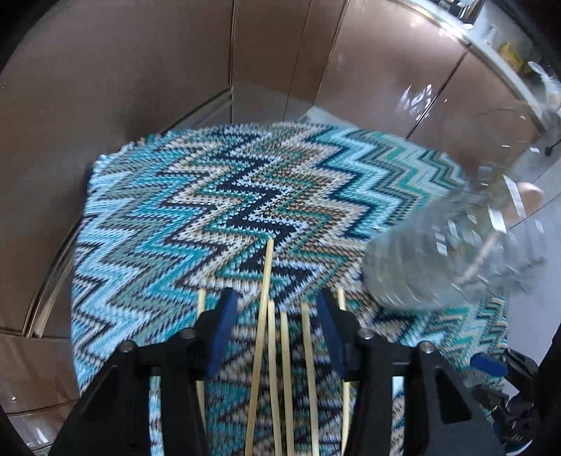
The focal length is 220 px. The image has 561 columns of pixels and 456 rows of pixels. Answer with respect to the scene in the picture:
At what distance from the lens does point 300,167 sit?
21.0cm

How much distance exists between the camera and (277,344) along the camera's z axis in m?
0.149

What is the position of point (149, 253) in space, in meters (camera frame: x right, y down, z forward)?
(-0.109, 0.015, 0.159)

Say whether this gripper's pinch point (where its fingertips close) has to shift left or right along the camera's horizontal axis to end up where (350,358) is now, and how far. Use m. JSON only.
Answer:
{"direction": "right", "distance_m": 0.027}

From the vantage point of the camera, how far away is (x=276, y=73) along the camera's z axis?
435 millimetres

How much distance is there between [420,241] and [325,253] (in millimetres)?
85

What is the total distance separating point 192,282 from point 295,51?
60.8cm

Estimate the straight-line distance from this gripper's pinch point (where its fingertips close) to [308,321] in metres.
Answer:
0.046

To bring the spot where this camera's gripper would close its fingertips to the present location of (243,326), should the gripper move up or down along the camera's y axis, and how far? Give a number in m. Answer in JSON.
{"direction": "down", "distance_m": 0.033}

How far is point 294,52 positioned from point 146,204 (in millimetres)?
551

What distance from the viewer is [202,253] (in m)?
0.166

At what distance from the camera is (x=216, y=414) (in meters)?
0.119

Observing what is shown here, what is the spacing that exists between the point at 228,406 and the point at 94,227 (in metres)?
0.204

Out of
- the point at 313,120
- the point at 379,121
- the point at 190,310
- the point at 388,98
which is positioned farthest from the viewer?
the point at 313,120

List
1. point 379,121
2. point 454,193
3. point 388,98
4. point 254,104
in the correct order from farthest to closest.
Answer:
point 379,121 > point 388,98 > point 254,104 > point 454,193

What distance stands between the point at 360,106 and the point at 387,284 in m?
0.891

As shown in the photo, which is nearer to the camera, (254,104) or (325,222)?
(325,222)

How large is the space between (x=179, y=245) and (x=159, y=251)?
0.062 feet

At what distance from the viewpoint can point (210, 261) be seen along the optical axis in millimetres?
165

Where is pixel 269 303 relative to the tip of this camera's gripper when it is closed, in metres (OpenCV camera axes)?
(-0.006, 0.017, 0.027)

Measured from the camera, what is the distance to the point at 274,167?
0.205 meters

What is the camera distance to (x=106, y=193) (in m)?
0.172

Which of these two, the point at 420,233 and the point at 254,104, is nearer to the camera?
the point at 420,233

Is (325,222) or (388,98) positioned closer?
(325,222)

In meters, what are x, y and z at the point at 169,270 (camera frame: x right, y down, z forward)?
(-0.087, 0.028, 0.157)

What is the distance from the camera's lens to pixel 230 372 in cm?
13.5

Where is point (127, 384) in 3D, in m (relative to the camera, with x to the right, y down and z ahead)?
(-0.050, 0.050, 0.045)
